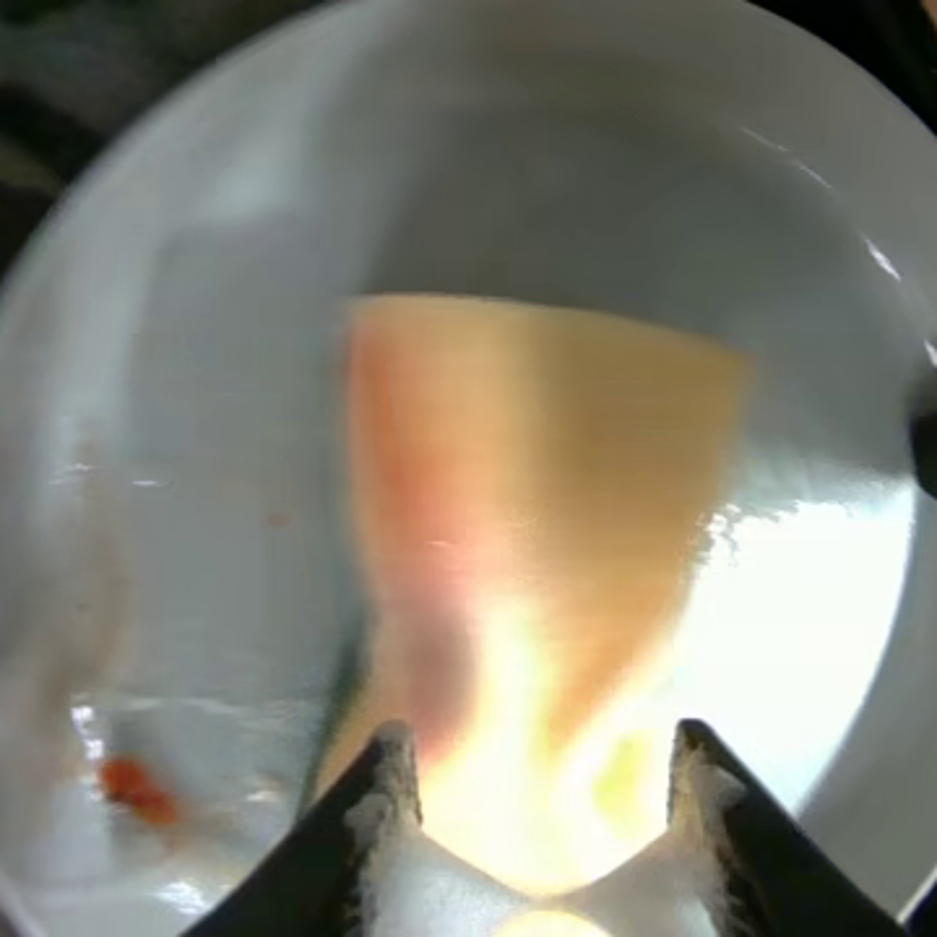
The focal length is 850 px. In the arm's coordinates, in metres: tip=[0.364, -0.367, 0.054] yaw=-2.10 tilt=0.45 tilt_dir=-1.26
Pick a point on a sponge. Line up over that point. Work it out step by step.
Sponge: at (527, 524)
Where the gripper would land: (454, 635)
Gap right in the image: about 0.014 m
Gap up in the image: about 0.018 m
Image right, in the arm's axes = (cos(yaw), sin(yaw)) = (cos(-2.10), sin(-2.10)) = (-0.505, -0.863)
Image up, in the arm's axes = (-sin(yaw), cos(yaw)) = (0.863, -0.505)
Move = gap right * image right + gap up * image up = 0.014 * (-0.505, -0.863) + 0.018 * (0.863, -0.505) = (0.008, -0.021) m
Goal = tip + move = (0.364, -0.367) + (0.008, -0.021) = (0.372, -0.388) m
Length of the move = sqrt(0.008^2 + (-0.021)^2) = 0.022 m
Lined up already (within 0.02 m)? 0.022 >= 0.02, so no
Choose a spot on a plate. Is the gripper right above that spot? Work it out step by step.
Plate: at (55, 391)
Where the gripper would land: (454, 635)
Gap right in the image: about -0.057 m
Gap up in the image: about 0.041 m
Image right, in the arm's axes = (cos(yaw), sin(yaw)) = (cos(-2.10), sin(-2.10)) = (-0.505, -0.863)
Image up, in the arm's axes = (-sin(yaw), cos(yaw)) = (0.863, -0.505)
Move = gap right * image right + gap up * image up = -0.057 * (-0.505, -0.863) + 0.041 * (0.863, -0.505) = (0.064, 0.028) m
Goal = tip + move = (0.364, -0.367) + (0.064, 0.028) = (0.428, -0.339) m
Length of the move = sqrt(0.064^2 + 0.028^2) = 0.070 m
Lined up (within 0.02 m)? 0.070 >= 0.02, so no
